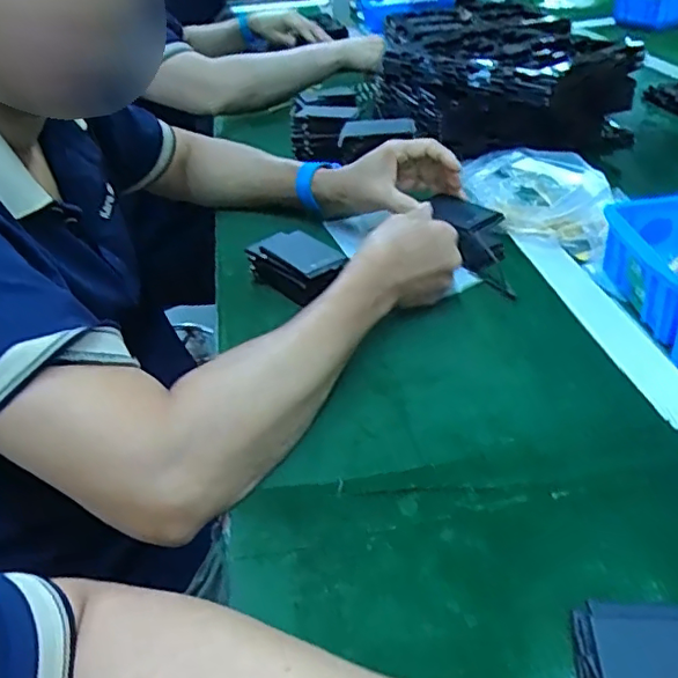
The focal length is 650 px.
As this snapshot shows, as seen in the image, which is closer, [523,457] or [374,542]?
[374,542]

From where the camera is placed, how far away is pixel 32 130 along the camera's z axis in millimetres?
470

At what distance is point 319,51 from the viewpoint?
1067mm

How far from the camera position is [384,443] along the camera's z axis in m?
0.44

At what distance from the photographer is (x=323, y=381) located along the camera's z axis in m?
0.44

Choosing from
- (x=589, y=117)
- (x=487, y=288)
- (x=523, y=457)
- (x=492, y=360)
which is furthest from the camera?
(x=589, y=117)

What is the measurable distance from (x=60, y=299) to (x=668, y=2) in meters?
1.57

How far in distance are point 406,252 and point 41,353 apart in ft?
0.95

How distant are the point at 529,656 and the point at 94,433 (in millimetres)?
249

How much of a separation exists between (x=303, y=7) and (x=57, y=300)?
203.2 centimetres

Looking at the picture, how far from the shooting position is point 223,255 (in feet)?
2.19

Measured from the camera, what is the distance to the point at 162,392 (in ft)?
1.28

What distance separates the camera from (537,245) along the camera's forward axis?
25.50 inches

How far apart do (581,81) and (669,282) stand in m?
0.45

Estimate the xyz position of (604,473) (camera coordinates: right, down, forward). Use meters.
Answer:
(0.167, 0.085, 0.411)

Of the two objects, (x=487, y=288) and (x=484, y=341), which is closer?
(x=484, y=341)

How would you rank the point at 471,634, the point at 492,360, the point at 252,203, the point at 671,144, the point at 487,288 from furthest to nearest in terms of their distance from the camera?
1. the point at 671,144
2. the point at 252,203
3. the point at 487,288
4. the point at 492,360
5. the point at 471,634

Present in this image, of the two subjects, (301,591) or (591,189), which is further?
(591,189)

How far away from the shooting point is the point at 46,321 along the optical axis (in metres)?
0.36

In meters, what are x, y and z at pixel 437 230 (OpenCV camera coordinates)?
(0.081, -0.089, 0.535)

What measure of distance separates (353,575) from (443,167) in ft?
1.41

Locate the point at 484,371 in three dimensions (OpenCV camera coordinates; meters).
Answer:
(0.109, 0.025, 0.488)

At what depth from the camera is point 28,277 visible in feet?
1.25
